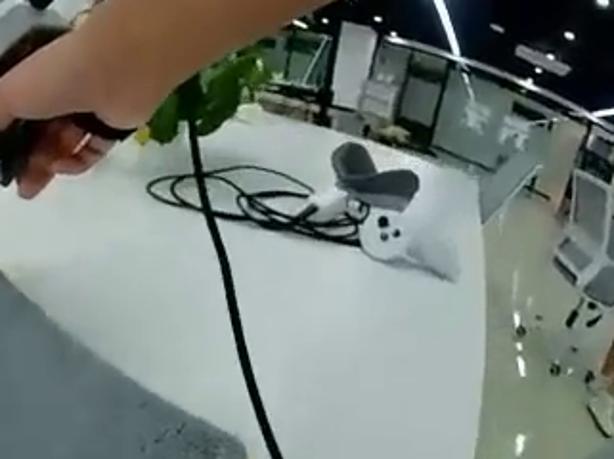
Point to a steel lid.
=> No steel lid visible.
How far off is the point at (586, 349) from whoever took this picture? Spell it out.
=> Two hundred thirty-eight centimetres.
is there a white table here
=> Yes.
